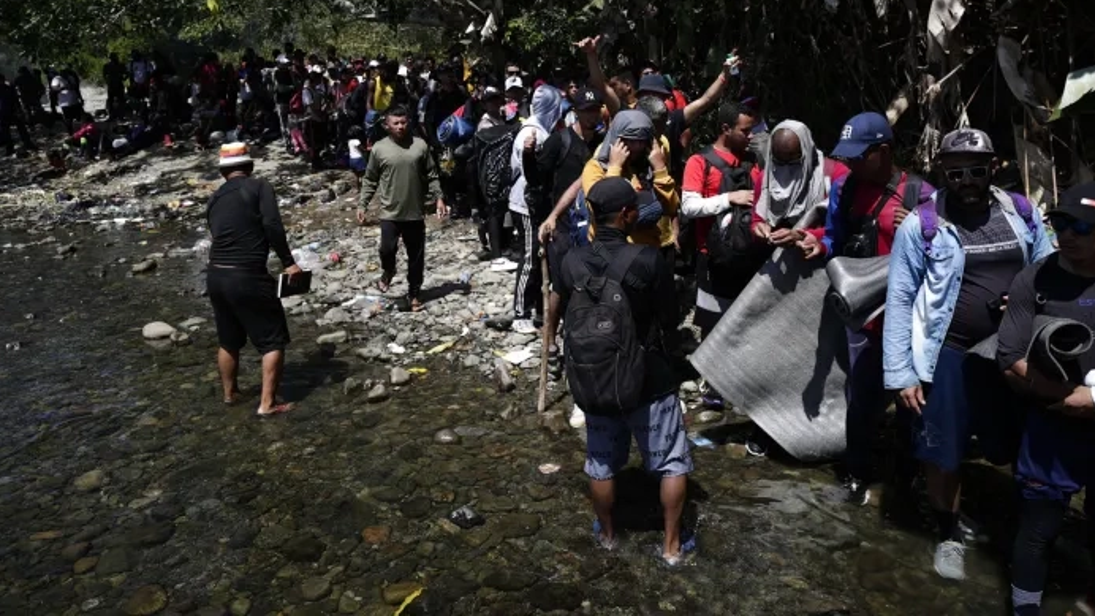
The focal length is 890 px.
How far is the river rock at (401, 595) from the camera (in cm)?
379.2
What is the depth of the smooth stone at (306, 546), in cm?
414.8
